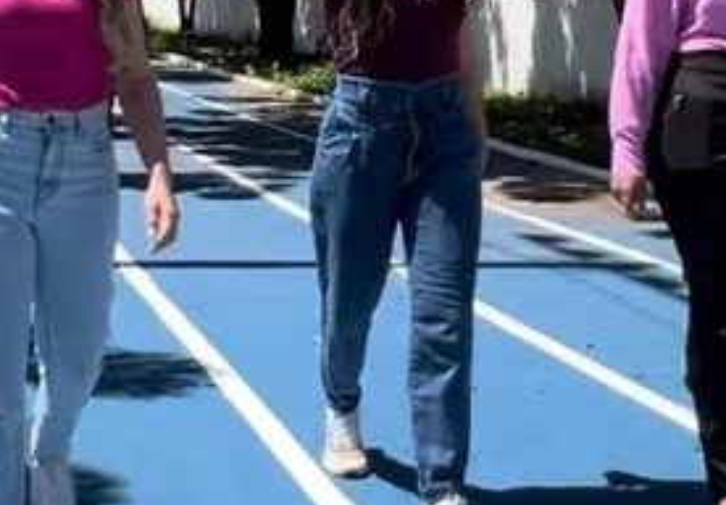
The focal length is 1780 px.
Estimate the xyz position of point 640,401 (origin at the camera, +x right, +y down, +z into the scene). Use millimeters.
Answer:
(988, 528, 6388)

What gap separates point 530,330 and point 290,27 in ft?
78.5

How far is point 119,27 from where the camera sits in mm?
4007

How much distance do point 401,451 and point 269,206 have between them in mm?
6657

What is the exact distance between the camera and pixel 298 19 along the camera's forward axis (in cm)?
3379

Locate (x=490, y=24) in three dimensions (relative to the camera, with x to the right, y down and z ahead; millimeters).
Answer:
(1696, -3023, 23593)

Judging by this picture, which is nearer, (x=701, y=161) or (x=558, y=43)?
(x=701, y=161)

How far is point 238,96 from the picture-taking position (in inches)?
953

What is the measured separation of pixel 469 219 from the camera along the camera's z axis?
458cm

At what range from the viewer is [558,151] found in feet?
52.5

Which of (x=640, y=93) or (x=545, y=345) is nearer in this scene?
(x=640, y=93)

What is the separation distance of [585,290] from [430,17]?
440 centimetres

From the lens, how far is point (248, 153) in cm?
1608

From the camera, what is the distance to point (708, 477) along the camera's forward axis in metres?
4.88

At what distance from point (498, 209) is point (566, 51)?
9.41 meters

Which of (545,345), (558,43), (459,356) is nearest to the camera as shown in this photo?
(459,356)

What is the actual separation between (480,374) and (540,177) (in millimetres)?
7498

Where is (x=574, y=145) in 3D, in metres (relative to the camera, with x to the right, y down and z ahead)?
(1.94, -0.98, 16.32)

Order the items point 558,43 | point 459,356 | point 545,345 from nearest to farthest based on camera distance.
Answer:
1. point 459,356
2. point 545,345
3. point 558,43

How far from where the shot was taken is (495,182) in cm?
1375

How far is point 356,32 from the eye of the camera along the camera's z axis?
4.57 metres

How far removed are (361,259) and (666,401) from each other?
79.5 inches
